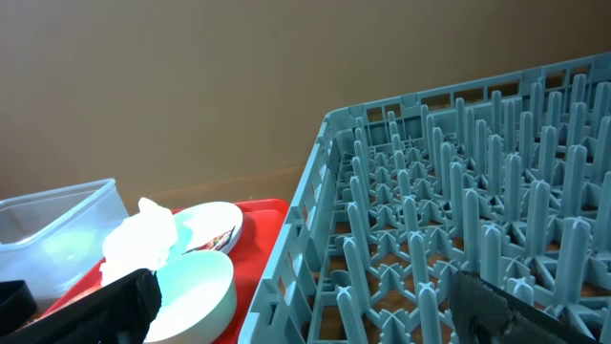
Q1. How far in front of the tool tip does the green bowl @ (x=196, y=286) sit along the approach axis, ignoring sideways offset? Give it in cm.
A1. 20.4 cm

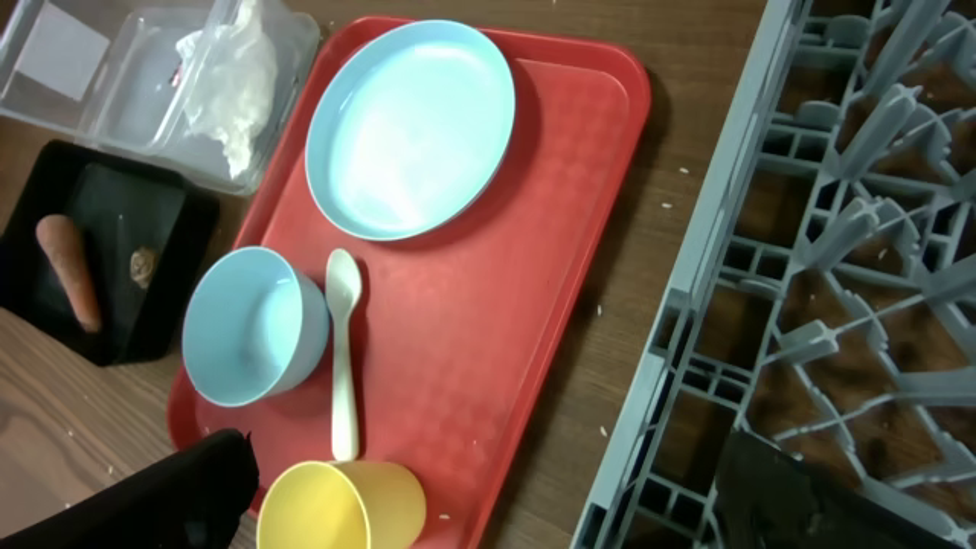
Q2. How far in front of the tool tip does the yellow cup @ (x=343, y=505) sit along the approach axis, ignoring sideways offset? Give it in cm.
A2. 15.4 cm

